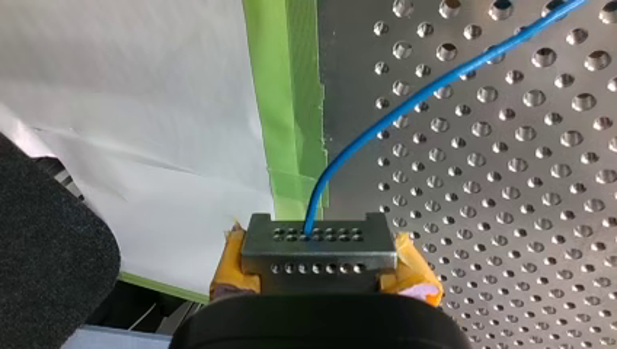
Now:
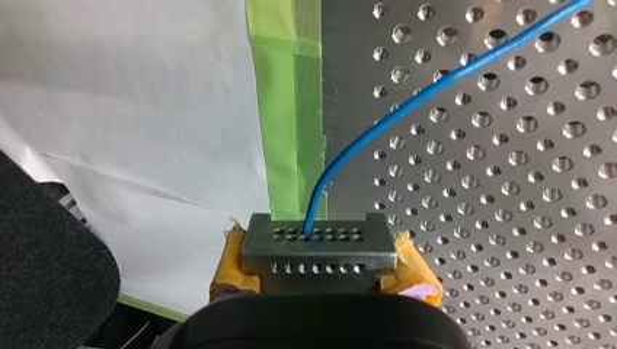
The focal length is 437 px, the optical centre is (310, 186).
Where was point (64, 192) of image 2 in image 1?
[60, 168]
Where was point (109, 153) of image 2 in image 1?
[100, 121]
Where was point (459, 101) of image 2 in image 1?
[468, 37]
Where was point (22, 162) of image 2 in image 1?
[14, 136]
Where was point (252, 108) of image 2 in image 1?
[244, 60]
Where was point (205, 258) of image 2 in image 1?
[205, 230]
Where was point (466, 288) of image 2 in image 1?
[476, 250]
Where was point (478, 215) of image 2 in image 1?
[488, 169]
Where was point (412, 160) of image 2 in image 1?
[417, 110]
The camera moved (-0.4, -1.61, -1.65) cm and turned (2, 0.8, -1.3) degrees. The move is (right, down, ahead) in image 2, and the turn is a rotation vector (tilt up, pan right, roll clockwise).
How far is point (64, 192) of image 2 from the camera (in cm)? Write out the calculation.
Same point in image 1: (60, 168)
Lens distortion: small
Without the rotation = (60, 168) rotated by (-2, -0.8, 1.3) degrees = (52, 177)
Parallax in y = 177 − 192 = -15 px
Pixels from centre = 177 − 186 = -9 px
Depth = (focal length × move down − pixels from centre × move ahead) ÷ parallax = (437 × (-1.61) − (-9) × (-1.65)) ÷ (-15) = (-703.57 − 14.85) ÷ (-15) = -718.42 ÷ (-15) = 47.9 cm
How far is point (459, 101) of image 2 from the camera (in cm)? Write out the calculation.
Same point in image 1: (468, 37)
Lens distortion: small
Without the rotation = (468, 37) rotated by (-2, -0.8, 1.3) degrees = (463, 58)
Parallax in y = 58 − 101 = -43 px
Pixels from centre = 58 − 186 = -128 px
Depth = (focal length × move down − pixels from centre × move ahead) ÷ parallax = (437 × (-1.61) − (-128) × (-1.65)) ÷ (-43) = (-703.57 − 211.2) ÷ (-43) = -914.77 ÷ (-43) = 21.3 cm
